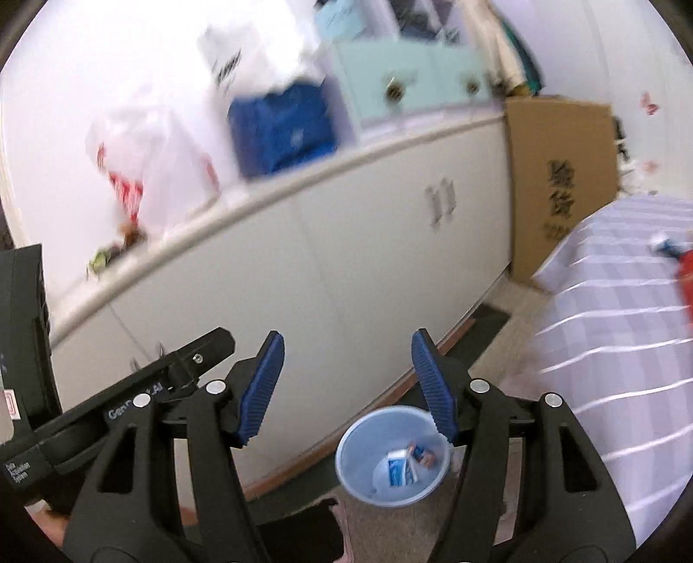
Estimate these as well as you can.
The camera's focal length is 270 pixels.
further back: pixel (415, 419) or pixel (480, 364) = pixel (480, 364)
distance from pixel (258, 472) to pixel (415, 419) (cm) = 51.3
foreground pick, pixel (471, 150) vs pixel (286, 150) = pixel (286, 150)
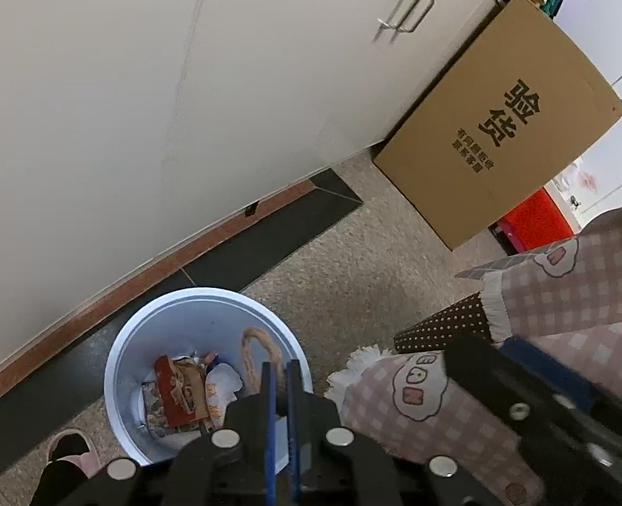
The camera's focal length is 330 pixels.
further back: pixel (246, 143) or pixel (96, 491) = pixel (246, 143)
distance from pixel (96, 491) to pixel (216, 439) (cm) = 3.6
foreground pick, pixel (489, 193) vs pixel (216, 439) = pixel (216, 439)
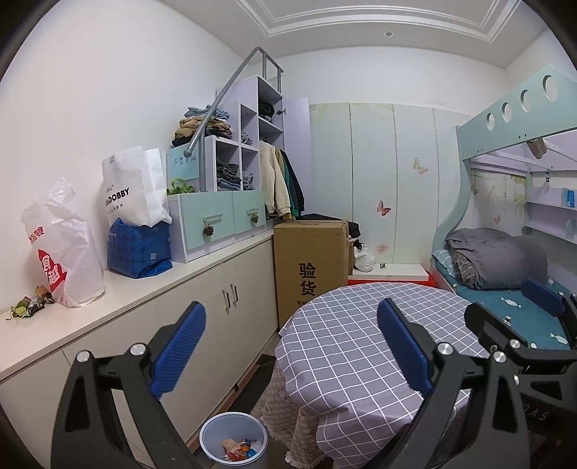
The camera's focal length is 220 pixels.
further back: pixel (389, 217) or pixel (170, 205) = pixel (389, 217)
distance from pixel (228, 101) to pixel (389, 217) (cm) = 165.2
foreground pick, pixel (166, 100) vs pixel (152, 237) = pixel (152, 237)
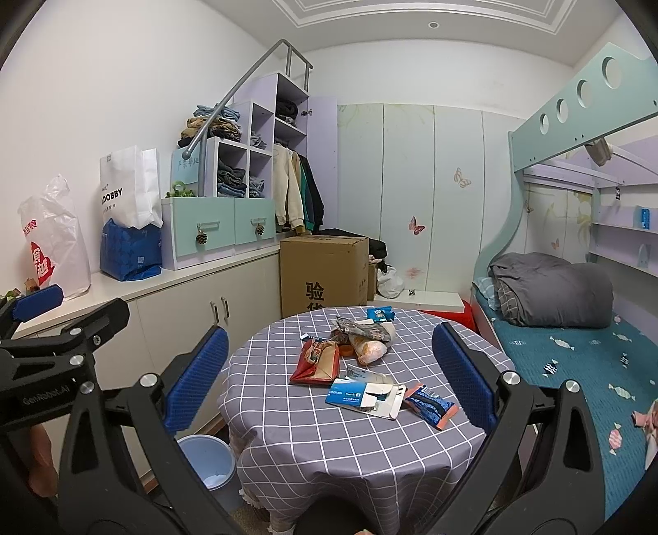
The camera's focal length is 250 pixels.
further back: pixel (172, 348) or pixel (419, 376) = pixel (172, 348)
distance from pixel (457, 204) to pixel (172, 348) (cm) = 193.2
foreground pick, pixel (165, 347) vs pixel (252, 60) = pixel (165, 347)
